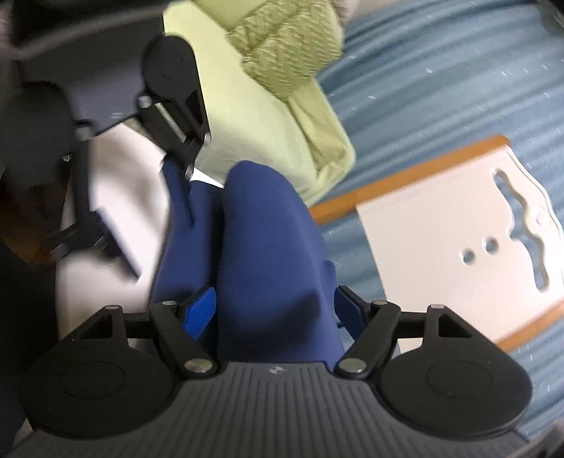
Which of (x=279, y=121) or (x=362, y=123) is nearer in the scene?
(x=279, y=121)

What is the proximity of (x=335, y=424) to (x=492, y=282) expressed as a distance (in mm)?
415

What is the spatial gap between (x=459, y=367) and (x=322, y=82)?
1.409 meters

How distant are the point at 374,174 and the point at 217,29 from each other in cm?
89.8

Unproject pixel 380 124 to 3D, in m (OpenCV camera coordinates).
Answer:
(0.511, -0.491, 1.111)

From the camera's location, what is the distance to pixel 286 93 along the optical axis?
91.1 centimetres

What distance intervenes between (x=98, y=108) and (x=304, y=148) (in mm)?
962

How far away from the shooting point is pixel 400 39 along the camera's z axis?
0.997m

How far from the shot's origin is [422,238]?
370 mm

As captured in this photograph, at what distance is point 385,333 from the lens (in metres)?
0.070

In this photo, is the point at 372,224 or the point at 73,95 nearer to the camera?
the point at 73,95

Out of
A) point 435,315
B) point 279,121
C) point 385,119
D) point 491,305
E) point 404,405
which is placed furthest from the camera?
point 385,119

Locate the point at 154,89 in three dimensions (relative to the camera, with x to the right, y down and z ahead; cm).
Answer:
(-6.4, -7.3, 11.5)

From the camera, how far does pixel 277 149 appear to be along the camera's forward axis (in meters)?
0.757

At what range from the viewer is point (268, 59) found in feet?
2.338

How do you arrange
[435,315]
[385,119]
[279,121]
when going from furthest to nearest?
[385,119]
[279,121]
[435,315]

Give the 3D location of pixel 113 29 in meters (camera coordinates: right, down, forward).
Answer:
(-0.070, -0.087, 0.074)

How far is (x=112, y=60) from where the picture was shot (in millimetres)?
86

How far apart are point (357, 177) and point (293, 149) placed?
41.9cm

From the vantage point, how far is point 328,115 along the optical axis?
1002 millimetres

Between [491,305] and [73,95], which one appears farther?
[491,305]

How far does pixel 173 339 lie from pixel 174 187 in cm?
12.3

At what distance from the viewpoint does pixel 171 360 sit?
0.199 feet
